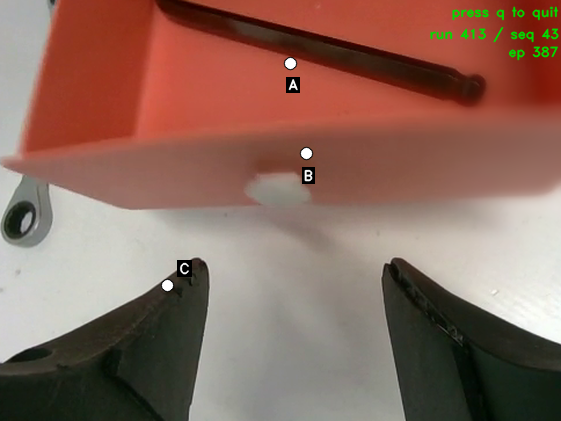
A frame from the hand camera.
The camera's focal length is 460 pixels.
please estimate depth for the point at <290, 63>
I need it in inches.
8.2 inches

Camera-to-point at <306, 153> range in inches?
5.4 inches

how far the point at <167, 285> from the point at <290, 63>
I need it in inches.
5.1 inches

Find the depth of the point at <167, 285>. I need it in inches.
4.7 inches

